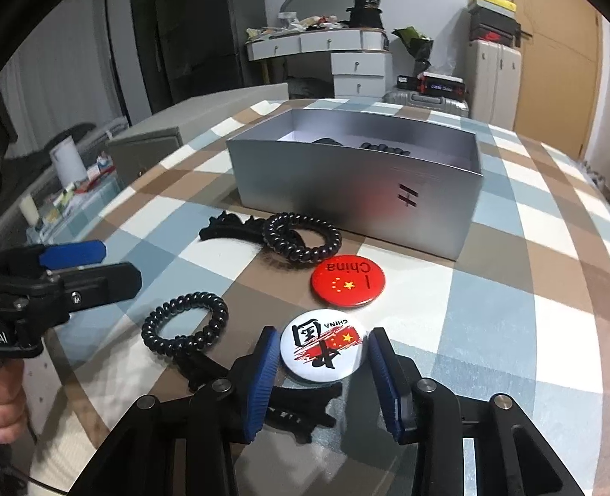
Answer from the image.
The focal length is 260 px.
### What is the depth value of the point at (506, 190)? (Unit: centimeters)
about 21.8 centimeters

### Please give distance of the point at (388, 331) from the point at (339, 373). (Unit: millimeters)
about 37 millimeters

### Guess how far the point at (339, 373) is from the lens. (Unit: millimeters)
about 107 millimeters

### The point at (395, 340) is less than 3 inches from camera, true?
no

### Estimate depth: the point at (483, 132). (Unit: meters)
about 0.369 meters

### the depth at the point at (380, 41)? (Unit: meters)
about 1.227 meters

